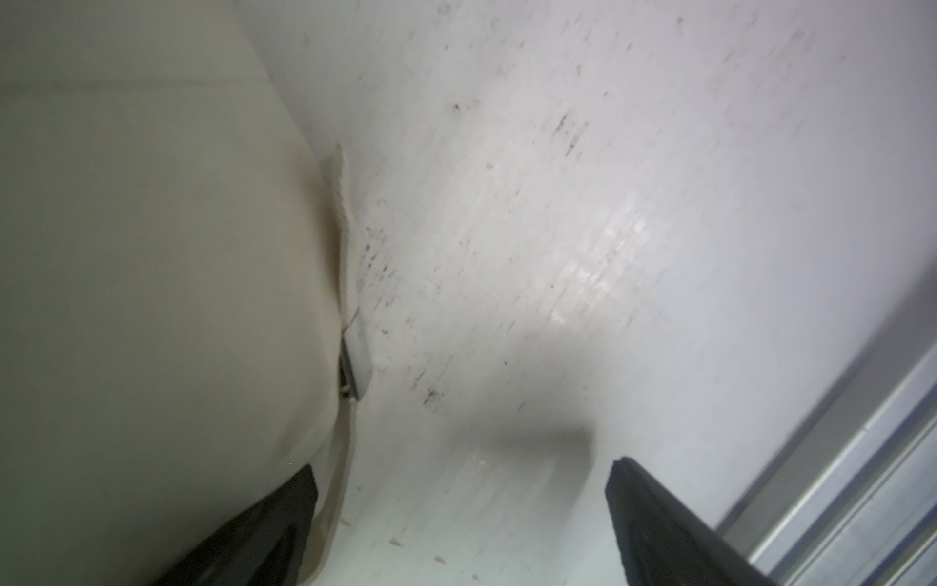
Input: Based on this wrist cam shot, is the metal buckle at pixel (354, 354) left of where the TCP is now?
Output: Yep
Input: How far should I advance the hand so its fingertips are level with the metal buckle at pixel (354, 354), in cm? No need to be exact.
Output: 2
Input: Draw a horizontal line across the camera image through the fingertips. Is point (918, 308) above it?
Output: Yep
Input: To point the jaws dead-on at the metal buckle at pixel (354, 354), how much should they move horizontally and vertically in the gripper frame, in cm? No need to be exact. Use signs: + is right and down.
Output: -3, -3
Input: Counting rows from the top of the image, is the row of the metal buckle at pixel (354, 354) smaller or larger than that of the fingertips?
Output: Smaller
